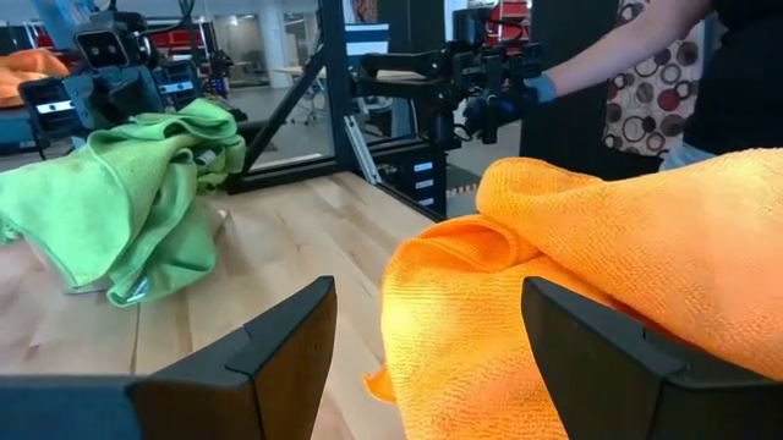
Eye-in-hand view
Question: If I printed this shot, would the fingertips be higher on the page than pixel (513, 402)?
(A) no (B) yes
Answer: (B) yes

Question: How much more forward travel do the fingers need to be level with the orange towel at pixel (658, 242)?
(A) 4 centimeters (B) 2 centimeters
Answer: (A) 4 centimeters

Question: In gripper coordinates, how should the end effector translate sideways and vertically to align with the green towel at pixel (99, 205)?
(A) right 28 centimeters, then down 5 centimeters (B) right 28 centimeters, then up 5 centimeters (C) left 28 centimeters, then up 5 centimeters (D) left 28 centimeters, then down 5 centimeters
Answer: (D) left 28 centimeters, then down 5 centimeters

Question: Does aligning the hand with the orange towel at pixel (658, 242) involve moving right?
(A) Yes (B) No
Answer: (A) Yes

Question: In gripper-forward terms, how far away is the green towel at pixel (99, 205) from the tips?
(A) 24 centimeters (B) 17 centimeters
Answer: (A) 24 centimeters

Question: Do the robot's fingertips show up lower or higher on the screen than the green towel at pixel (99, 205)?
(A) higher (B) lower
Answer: (B) lower

